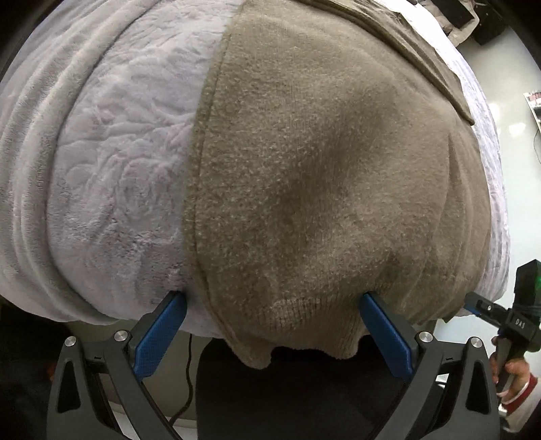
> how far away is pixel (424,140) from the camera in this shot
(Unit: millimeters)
The camera is 116 millimeters from pixel (424,140).
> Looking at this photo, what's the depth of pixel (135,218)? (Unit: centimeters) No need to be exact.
It's roughly 9 centimeters from the lens.
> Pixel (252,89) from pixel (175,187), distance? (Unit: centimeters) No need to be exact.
Estimated: 6 centimeters.
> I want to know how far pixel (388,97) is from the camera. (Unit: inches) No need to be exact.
Close to 4 inches.
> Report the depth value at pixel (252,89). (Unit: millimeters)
That's 86 millimeters.
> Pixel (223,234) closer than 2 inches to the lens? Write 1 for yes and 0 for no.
0
